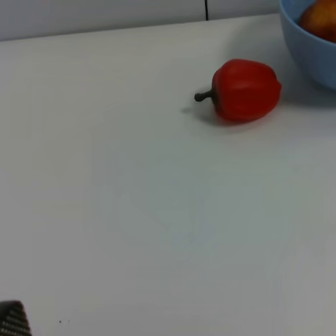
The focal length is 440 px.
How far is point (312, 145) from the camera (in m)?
0.489
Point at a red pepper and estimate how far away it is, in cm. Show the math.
Pixel: (245, 88)
Endpoints: (220, 117), (267, 65)
Span in the image = √((267 - 220)² + (117 - 65)²) = 70 px
Physical span ≈ 7.8 cm
Depth = focal length × physical span / span in the image = 440 × 7.8 / 70 = 49.0 cm
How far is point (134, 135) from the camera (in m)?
0.498
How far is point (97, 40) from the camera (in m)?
0.618
